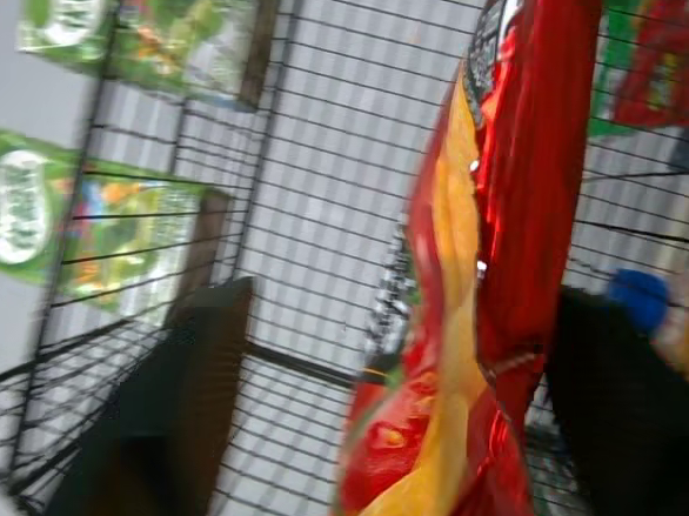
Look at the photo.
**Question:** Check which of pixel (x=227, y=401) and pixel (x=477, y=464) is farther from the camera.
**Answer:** pixel (x=227, y=401)

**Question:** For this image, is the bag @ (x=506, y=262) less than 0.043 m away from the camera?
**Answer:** nope

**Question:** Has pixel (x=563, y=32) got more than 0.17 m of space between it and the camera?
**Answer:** nope

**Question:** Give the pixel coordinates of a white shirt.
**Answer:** no white shirt in this image

